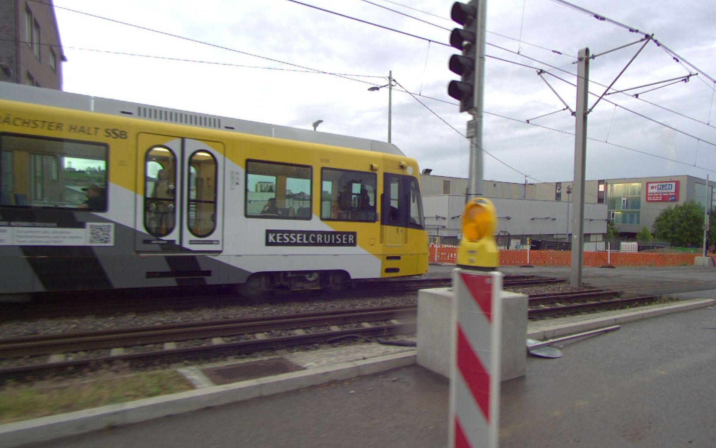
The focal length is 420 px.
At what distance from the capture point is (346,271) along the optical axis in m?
10.5

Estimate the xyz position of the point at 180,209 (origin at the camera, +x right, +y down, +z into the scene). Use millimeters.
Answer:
(-3386, -273, 8212)

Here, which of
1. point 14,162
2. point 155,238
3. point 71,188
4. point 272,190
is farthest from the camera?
point 272,190

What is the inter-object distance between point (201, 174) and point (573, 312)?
8784mm

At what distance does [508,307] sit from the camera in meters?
4.33

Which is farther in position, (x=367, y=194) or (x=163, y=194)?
(x=367, y=194)

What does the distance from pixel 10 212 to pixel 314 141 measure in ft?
18.0

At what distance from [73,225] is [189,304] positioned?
2333 millimetres

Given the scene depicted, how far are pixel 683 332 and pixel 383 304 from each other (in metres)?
4.94

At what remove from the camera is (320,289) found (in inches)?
401

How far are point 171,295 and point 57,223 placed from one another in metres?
2.29

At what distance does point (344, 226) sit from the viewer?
32.5 ft

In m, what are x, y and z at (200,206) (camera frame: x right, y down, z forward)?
(-3.86, -0.40, 10.56)

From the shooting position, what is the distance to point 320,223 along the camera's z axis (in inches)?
377

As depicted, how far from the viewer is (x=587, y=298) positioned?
9.93 metres

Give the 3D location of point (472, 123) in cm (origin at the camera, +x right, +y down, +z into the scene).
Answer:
(122, -103, 446)

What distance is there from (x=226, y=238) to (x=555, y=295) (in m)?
8.20

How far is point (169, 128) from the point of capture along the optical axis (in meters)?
8.12

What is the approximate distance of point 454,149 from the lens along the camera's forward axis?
4.55 m

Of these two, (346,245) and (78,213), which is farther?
(346,245)

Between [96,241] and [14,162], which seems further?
[14,162]

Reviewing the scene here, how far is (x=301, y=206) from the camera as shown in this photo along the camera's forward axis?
31.6 ft

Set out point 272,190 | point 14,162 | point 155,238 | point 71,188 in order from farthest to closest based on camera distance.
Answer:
point 272,190 > point 14,162 > point 155,238 > point 71,188
